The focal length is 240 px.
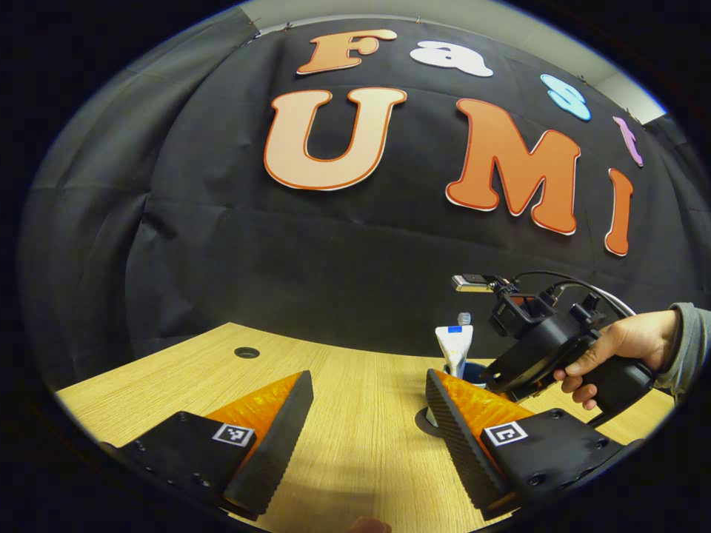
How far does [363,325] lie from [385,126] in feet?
1.71

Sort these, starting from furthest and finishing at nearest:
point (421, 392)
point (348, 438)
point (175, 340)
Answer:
point (175, 340)
point (421, 392)
point (348, 438)

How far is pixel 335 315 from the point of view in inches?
21.46

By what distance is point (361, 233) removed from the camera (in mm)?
492

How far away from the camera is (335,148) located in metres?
0.46

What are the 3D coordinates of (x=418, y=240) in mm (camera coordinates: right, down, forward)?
(132, -61, 478)

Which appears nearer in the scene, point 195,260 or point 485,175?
point 485,175

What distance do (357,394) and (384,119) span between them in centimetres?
63.9

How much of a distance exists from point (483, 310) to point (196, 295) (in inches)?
30.38

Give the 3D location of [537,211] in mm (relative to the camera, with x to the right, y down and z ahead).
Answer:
(414, -148, 413)

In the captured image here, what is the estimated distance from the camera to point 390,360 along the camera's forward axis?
523 mm

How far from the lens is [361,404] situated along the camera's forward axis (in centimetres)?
34.3

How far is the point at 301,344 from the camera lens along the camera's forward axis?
55.4 centimetres

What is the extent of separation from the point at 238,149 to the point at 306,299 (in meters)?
0.48

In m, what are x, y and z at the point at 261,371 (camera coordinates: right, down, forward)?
(-0.189, 0.234, 0.402)

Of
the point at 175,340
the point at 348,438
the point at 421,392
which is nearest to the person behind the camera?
the point at 348,438

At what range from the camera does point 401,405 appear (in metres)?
0.35

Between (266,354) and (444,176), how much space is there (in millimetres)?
584

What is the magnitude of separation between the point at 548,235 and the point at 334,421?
2.053 ft

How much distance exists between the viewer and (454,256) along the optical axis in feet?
1.56

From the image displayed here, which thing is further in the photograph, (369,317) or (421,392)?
(369,317)

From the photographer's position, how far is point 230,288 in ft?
1.84
